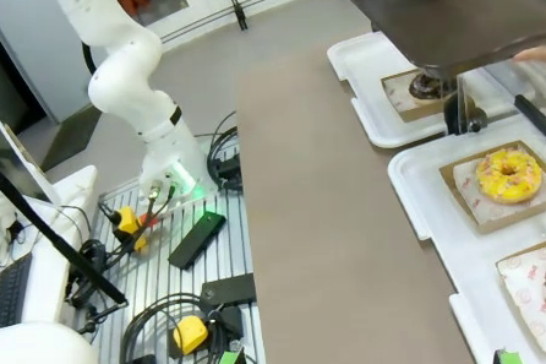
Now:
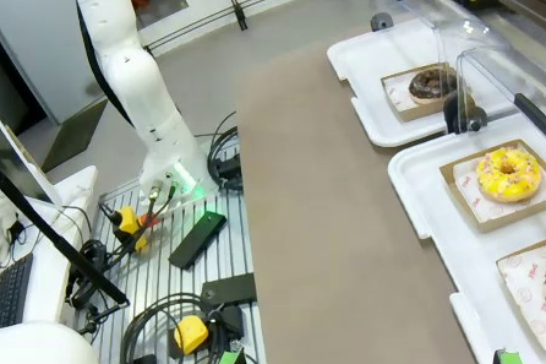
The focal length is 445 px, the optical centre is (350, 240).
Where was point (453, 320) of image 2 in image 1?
[452, 321]
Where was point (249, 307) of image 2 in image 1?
[248, 307]
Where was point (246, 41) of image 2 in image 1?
[247, 40]
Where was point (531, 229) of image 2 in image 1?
[531, 231]
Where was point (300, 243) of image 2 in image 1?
[300, 243]
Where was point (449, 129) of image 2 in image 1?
[450, 130]
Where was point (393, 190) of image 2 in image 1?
[393, 191]
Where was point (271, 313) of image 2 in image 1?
[270, 314]
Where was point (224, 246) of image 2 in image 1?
[224, 247]
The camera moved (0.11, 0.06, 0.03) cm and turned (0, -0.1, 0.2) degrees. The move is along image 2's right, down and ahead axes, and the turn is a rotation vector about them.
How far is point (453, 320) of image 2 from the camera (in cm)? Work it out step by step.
Same point in image 1: (452, 321)
Lens distortion: small
Without the rotation = (452, 321) rotated by (0, 0.1, -0.2) degrees = (453, 321)
Parallax in y = 321 - 320 = 1 px, too small to triangulate
Depth: about 52.1 cm
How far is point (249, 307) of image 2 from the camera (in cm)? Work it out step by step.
Same point in image 1: (248, 307)
Lens distortion: small
Without the rotation = (248, 307) rotated by (0, 0.1, -0.2) degrees = (249, 307)
Parallax in x = 249 - 249 = 0 px, too small to triangulate
Depth: about 79.3 cm
